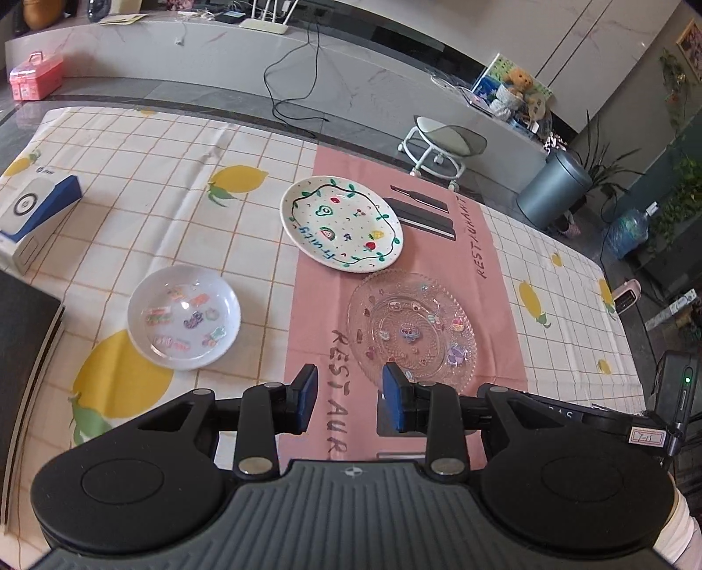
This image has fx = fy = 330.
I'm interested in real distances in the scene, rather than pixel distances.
Give an estimate of the distance between the point at [572, 246] and the point at [455, 30]. Reply in plain English. It comes to 50.5in.
whether the point at [572, 246] is farther from the viewer than the point at [455, 30]
True or false? true
whether the point at [278, 304] is farther from the viewer than the point at [420, 243]
True or false? false
I need to know which is nearer the camera, the point at [342, 372] or the point at [431, 90]. Reply in plain English. The point at [342, 372] is in front.
How far into the scene is the point at [441, 474], counting from the camera? Reply in plain English. Somewhere near 2.2in.
Estimate the true distance between the point at [420, 243] and the point at [431, 90]. Reply in plain English. ~43.3in
